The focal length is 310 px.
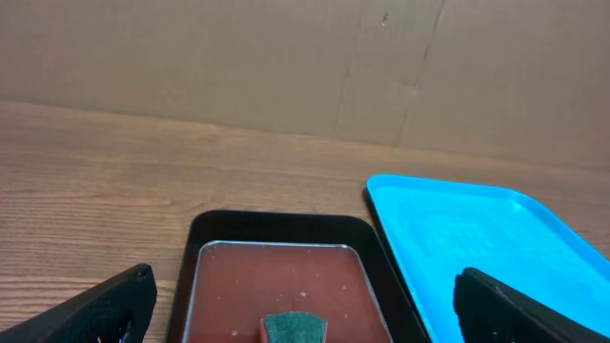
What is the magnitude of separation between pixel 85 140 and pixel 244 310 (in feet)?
1.252

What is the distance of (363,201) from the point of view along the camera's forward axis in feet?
1.485

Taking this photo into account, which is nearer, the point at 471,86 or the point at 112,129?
the point at 112,129

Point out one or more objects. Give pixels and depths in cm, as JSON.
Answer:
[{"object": "sponge", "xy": [294, 328], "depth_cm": 22.8}, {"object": "dark red tray", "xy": [277, 227], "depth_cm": 32.9}]

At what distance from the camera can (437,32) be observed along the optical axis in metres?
0.562

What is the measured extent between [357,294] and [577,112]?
0.711 m

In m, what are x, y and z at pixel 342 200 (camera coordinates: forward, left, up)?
(0.445, -0.052, -0.041)

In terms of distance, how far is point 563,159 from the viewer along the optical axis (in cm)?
73.7

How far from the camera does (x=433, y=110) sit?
636 mm

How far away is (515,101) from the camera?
647 mm

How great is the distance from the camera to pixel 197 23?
20.18 inches

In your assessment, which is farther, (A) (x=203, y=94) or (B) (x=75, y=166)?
(A) (x=203, y=94)

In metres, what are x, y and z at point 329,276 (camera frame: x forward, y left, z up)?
(0.313, -0.023, -0.106)

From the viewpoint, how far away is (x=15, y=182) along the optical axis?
35.6 cm

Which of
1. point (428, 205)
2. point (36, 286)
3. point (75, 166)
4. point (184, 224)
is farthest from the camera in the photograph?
point (428, 205)

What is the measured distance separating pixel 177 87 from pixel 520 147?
747 millimetres

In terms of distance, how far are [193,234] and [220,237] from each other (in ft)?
0.106

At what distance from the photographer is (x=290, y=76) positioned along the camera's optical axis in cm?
57.2
